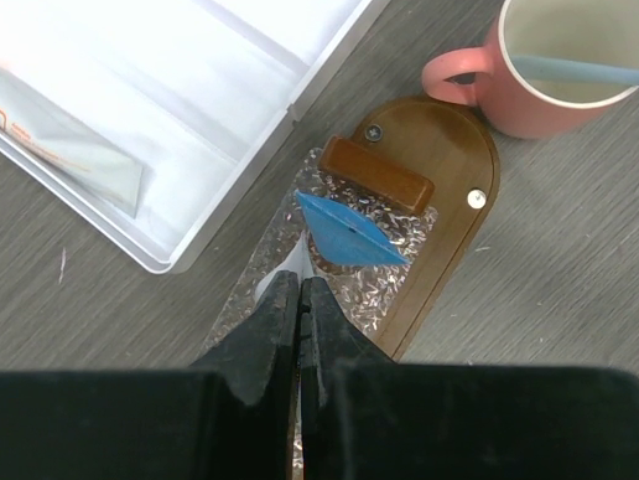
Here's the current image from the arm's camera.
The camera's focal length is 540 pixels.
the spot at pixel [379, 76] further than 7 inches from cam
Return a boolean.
true
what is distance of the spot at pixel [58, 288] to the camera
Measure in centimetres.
38.0 centimetres
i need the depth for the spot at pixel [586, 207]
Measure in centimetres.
36.5 centimetres
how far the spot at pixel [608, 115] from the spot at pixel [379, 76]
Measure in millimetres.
160 millimetres
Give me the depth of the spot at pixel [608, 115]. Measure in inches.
14.5 inches
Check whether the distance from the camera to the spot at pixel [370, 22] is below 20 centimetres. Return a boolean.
false
